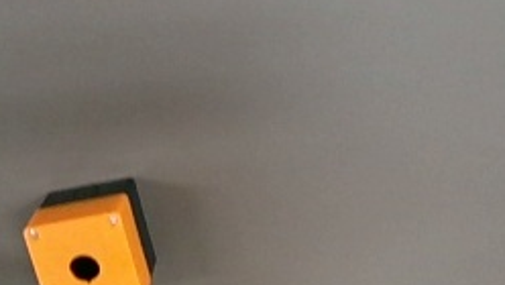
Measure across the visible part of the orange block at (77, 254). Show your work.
True size ≈ 8.8 cm
Edges: (33, 265), (150, 238)
Size in pixels = √((150 - 33)² + (265 - 238)²) = 120 px
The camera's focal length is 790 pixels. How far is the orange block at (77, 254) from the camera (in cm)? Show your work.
Distance from the camera = focal length × true size / size in pixels = 790 × 8.8 / 120 = 57.9 cm
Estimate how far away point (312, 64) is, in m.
0.597
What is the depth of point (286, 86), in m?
0.602
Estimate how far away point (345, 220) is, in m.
0.635
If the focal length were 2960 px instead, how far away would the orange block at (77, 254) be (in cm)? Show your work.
Distance from the camera = focal length × true size / size in pixels = 2960 × 8.8 / 120 = 217.1 cm
